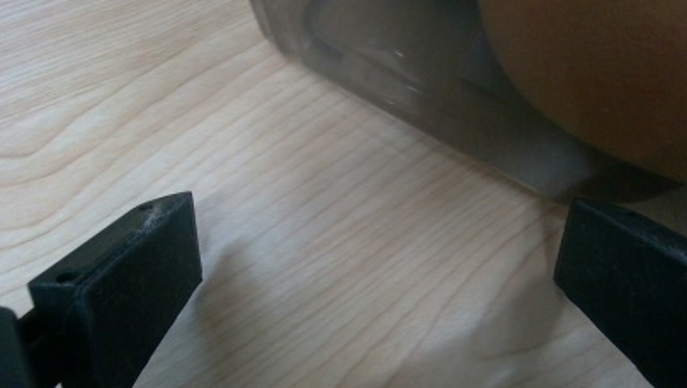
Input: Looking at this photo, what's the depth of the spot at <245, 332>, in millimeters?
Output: 94 millimeters
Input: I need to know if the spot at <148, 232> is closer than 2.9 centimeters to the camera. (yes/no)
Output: no
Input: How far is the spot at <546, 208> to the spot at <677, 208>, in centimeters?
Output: 3.0 centimeters
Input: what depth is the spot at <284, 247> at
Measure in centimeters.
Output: 10.2 centimeters
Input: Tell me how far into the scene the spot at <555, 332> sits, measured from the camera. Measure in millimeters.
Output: 93 millimeters
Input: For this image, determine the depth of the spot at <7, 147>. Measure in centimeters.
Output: 11.7 centimeters
